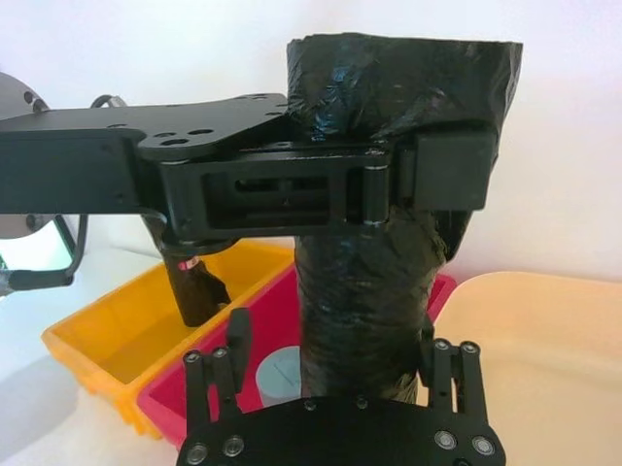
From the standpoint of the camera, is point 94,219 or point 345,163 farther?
point 94,219

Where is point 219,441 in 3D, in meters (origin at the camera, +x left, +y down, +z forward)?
(0.022, 0.049, 0.089)

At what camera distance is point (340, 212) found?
0.311 ft

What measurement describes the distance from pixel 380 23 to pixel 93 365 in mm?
391

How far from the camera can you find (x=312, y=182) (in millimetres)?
96

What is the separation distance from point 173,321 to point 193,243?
0.434 meters

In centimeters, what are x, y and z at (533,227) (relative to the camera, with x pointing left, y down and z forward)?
(-19.4, -0.5, 33.4)

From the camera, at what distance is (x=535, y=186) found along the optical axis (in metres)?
0.318

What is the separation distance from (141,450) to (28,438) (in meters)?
0.131

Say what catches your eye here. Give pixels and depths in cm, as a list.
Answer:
- roll [365, 292]: 11.2 cm

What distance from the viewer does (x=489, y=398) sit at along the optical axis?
12.42 inches

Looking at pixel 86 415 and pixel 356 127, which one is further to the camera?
pixel 86 415

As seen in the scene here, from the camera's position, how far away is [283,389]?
0.841ft

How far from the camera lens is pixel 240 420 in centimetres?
9.4

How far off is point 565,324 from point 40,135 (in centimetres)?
38.8

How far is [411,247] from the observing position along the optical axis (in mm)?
104

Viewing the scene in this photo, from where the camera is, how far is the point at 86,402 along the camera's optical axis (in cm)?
39.3

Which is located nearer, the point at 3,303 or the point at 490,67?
the point at 490,67
